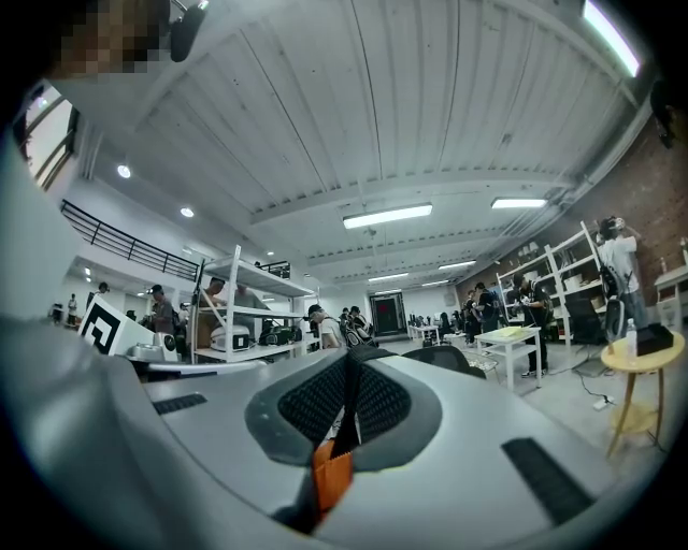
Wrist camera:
I need to know: is point (247, 230) nearer the camera than point (272, 235) is? Answer yes or no.
yes

Could you tell me how far apart point (463, 150) and point (225, 178) really are? Measure in m. A rough figure will do. Number only.
2.9

Estimate the camera's range to point (285, 251). Measure in m. A rough figure will do. Number only.
3.4

Tell me how far into the scene point (298, 323) sits, measured from the camera. Measure in m. A rough figure will do. Number only.
3.1

From the camera, how far is point (424, 168)? Measure in m. A rough figure will do. Number only.
1.7

